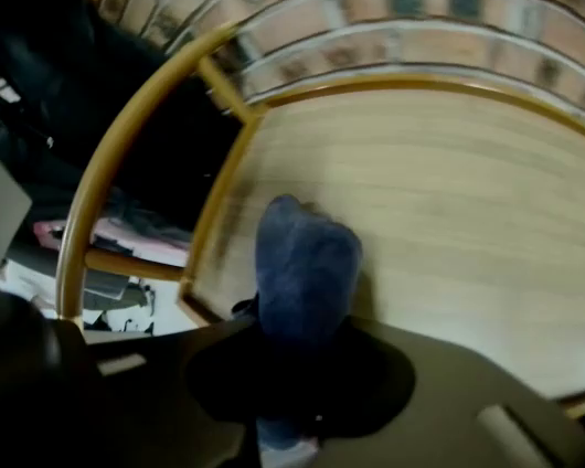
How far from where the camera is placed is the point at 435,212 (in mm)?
74

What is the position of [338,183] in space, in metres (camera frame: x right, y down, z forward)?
(0.031, -0.034, 0.108)

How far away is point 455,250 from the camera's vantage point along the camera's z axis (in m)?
0.064

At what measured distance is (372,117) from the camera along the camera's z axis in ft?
0.378

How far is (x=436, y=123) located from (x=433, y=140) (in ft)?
0.075

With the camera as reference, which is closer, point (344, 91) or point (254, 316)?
point (254, 316)

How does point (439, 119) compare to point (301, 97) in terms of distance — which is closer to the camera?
point (439, 119)

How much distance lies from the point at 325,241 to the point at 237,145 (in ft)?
0.581

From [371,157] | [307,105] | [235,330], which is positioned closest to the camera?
[235,330]

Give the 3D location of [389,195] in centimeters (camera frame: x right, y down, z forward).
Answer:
(5.8, -2.3, 9.0)

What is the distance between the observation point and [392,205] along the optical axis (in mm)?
87

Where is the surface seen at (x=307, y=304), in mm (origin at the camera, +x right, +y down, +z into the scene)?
(6, 31, 70)

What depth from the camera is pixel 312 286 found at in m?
0.072

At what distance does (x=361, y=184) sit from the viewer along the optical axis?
0.329 ft

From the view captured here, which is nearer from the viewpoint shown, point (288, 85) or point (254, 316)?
point (254, 316)

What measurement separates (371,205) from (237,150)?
0.167 m

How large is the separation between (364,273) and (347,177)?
0.064m

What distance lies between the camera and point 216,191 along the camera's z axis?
17.9 cm

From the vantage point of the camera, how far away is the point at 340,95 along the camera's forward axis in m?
0.141

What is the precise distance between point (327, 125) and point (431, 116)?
9.0 centimetres

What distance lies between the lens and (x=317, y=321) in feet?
0.227

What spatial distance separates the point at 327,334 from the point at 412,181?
0.100m

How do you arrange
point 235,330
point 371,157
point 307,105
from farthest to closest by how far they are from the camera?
point 307,105, point 371,157, point 235,330
